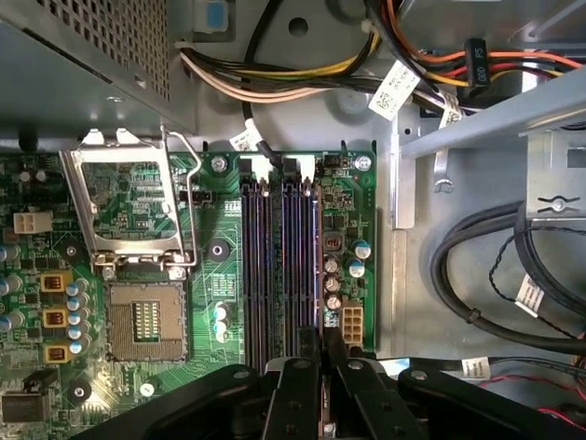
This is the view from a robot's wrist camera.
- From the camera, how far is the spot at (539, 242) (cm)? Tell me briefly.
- The spot at (539, 242) lies at roughly 19.8 cm from the camera.
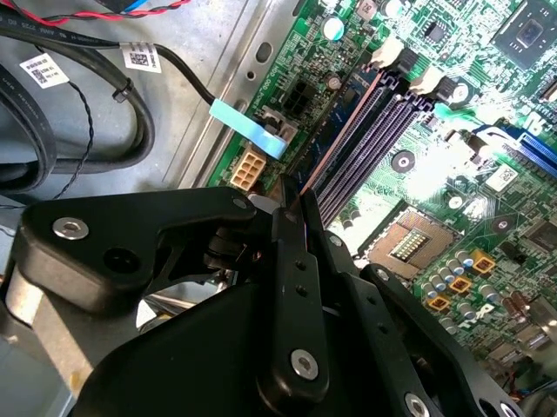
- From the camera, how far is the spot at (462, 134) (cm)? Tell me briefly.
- The spot at (462, 134) lies at roughly 16.7 cm from the camera.
